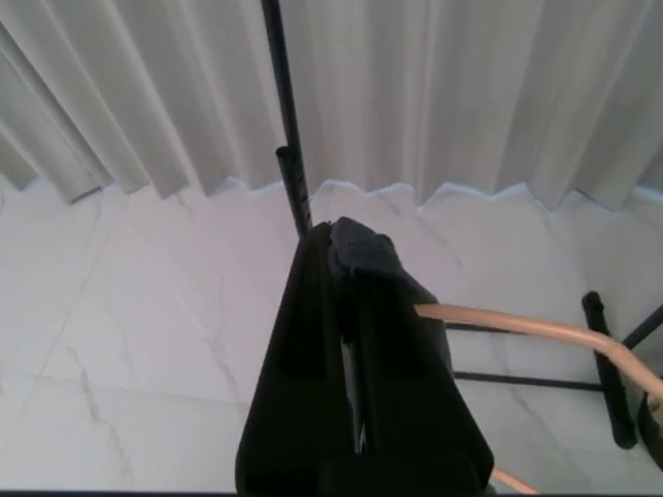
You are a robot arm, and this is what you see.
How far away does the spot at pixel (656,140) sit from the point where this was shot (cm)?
125 centimetres
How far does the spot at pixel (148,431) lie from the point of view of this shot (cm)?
118 centimetres
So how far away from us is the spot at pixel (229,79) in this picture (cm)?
130 centimetres
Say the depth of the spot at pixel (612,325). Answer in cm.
128 centimetres
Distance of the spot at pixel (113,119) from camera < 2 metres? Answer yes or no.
Yes
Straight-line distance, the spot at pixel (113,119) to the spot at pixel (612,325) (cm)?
159 centimetres
